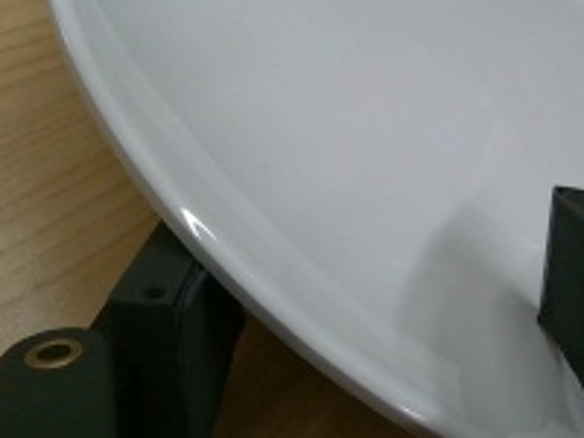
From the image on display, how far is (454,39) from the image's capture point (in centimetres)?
17.2

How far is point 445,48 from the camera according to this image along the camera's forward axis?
168 mm

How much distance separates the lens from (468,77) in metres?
0.166

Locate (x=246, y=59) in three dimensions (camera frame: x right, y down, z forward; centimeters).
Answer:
(-0.8, -3.0, 12.0)

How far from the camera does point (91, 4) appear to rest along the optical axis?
94 mm

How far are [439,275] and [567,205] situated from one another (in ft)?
0.081

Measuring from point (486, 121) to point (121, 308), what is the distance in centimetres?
11.8

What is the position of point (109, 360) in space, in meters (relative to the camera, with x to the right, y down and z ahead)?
(-0.018, 0.014, 0.065)

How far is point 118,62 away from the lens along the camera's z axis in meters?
0.093

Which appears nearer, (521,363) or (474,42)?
(521,363)

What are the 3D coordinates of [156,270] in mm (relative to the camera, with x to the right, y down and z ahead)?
(-16, 6, 75)

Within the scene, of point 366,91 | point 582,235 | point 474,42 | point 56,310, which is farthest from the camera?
point 474,42

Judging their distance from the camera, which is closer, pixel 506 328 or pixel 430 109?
pixel 506 328

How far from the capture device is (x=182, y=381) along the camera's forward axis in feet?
0.228

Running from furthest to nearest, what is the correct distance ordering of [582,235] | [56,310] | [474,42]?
[474,42] > [56,310] > [582,235]

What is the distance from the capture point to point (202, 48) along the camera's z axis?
11.2 cm

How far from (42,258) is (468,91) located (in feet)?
0.360

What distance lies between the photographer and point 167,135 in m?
0.092

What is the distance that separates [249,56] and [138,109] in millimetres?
38

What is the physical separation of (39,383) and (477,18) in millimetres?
160

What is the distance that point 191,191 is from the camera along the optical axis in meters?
0.084

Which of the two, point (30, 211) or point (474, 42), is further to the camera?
point (474, 42)

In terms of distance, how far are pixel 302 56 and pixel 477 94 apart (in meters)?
0.055
